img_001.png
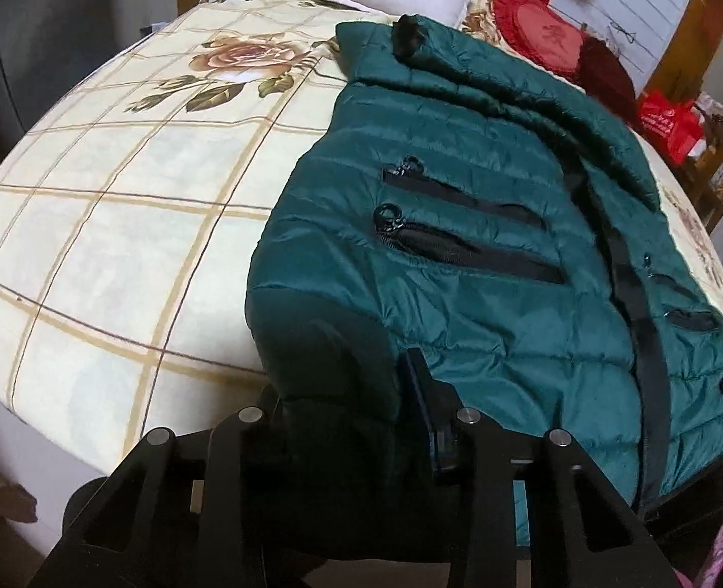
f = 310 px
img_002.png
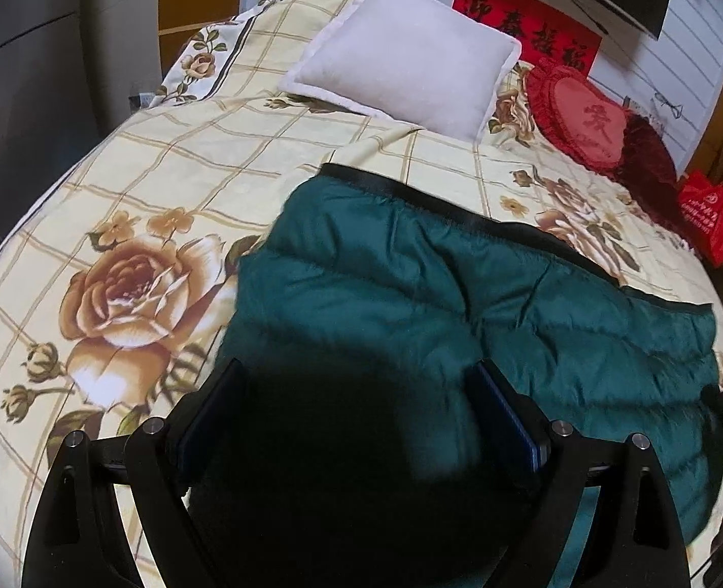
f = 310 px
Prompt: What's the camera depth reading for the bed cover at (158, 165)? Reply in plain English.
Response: The depth is 29.8 cm.

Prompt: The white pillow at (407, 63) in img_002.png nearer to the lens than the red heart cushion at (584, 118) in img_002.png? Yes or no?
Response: Yes

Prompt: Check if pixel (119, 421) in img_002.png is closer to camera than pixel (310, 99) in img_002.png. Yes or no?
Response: Yes

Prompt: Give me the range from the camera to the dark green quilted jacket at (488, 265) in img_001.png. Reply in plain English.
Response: About 14.9 cm.

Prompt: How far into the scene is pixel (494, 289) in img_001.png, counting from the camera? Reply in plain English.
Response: It's about 14.0 cm away.

